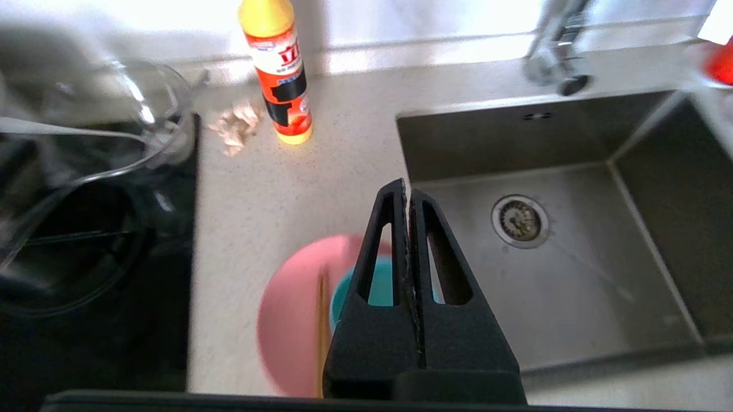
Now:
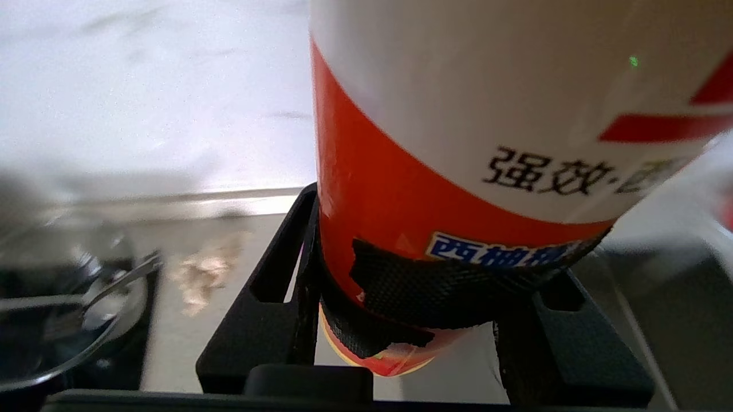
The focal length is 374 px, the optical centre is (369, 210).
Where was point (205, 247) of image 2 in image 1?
[237, 102]
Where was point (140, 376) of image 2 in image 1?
[195, 198]
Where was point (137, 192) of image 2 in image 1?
[173, 54]
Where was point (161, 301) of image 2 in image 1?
[204, 146]
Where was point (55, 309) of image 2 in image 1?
[121, 144]
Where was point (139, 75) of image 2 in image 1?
out of view
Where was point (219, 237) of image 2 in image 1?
[248, 96]
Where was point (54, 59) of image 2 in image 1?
out of view
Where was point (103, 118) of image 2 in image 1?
out of view
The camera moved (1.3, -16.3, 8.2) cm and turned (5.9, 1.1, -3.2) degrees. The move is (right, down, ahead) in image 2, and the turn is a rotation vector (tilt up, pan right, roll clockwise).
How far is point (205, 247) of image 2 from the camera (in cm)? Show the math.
Match in image 1: (237, 102)
Lens distortion: small
Corrected for the turn = (237, 102) rotated by (-5.9, -1.1, 3.2) degrees = (237, 135)
Disparity in y = 135 − 247 = -112 px
Pixels from centre = 135 − 210 = -75 px
Depth = (focal length × move down − pixels from centre × move ahead) / disparity = (374 × (-16.3) − (-75) × 8.2) / (-112) = (-6096.2 − (-615)) / (-112) = -5481.2 / (-112) = 48.9 cm
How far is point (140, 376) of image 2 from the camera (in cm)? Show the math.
Match in image 1: (195, 198)
Lens distortion: small
Corrected for the turn = (195, 198) rotated by (-5.9, -1.1, 3.2) degrees = (186, 227)
Disparity in y = 227 − 376 = -149 px
Pixels from centre = 227 − 210 = 17 px
Depth = (focal length × move down − pixels from centre × move ahead) / disparity = (374 × (-16.3) − 17 × 8.2) / (-149) = (-6096.2 − 139.4) / (-149) = -6235.6 / (-149) = 41.8 cm
